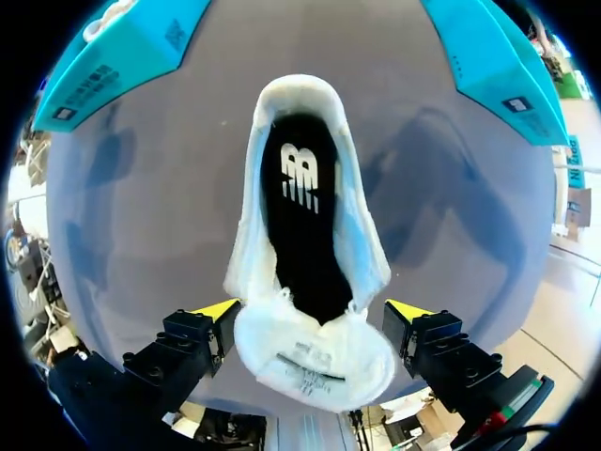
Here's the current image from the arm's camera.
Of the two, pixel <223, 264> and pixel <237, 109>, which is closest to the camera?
pixel <237, 109>
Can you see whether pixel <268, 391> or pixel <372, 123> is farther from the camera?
pixel <268, 391>
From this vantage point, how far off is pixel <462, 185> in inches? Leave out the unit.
8.7
